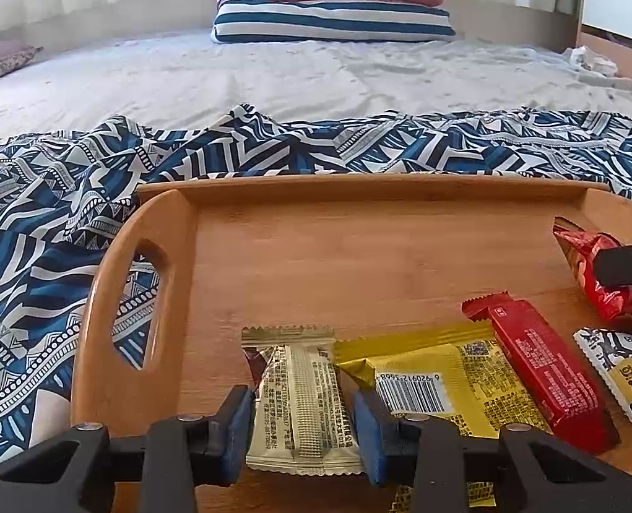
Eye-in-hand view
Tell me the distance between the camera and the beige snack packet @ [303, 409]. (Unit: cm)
14 centimetres
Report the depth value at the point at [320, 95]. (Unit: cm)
59 centimetres
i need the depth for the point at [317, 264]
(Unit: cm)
25 centimetres
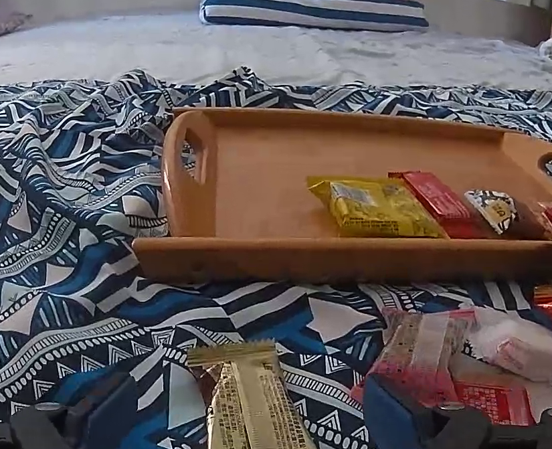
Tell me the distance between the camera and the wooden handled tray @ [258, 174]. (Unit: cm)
38 centimetres
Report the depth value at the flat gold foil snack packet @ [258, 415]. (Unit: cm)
17 centimetres
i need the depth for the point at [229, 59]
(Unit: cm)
82 centimetres
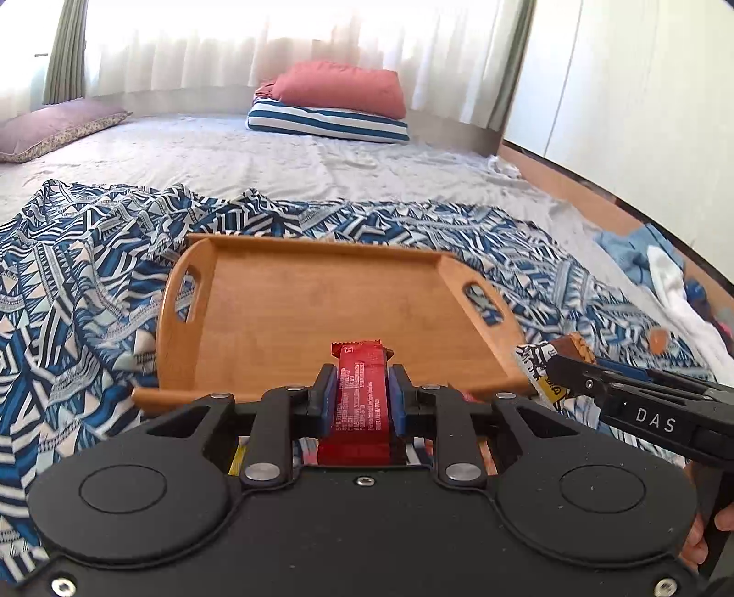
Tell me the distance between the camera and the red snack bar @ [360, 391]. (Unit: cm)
14 centimetres
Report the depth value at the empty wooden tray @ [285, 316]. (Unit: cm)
33 centimetres
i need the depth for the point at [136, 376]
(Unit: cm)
22 centimetres
